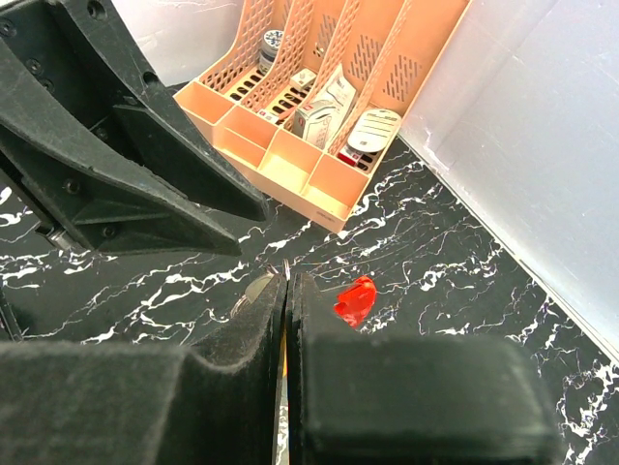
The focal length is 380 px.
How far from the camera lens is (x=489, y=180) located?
693 mm

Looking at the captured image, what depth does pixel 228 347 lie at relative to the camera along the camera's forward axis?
2.92 inches

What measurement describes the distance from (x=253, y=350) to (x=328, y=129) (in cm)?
58.1

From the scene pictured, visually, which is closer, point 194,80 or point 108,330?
point 108,330

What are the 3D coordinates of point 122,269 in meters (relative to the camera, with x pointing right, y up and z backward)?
(-0.259, -0.046, -0.521)

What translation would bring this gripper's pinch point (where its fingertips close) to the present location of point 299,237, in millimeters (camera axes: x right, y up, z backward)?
(-9, 14, -459)

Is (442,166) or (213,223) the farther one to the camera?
(442,166)

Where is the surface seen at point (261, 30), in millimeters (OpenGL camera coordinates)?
(-93, 391, -721)

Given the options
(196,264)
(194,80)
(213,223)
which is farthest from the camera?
(194,80)

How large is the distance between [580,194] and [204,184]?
619 mm

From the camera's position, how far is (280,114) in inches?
28.37

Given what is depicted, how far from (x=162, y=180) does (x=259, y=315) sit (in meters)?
0.130

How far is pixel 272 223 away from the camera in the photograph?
61.1cm

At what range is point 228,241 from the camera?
17.2 cm

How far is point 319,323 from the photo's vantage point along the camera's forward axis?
0.090 m

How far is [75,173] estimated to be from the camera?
0.168 metres

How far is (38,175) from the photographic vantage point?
0.156m

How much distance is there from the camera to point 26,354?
0.107ft

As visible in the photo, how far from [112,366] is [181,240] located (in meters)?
0.160

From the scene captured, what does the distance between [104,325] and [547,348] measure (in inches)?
25.86

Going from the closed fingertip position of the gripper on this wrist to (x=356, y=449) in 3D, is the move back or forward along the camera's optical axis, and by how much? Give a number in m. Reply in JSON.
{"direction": "back", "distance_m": 0.117}

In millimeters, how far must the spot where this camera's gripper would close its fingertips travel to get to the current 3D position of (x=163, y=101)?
102

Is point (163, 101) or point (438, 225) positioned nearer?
point (163, 101)

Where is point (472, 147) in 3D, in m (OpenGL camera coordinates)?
(0.298, 0.162, -0.695)

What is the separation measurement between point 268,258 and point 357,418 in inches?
21.65

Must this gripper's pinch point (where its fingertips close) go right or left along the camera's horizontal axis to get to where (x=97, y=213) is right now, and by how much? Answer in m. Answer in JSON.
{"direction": "left", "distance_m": 0.092}

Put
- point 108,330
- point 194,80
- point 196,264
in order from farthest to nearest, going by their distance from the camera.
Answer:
point 194,80
point 196,264
point 108,330
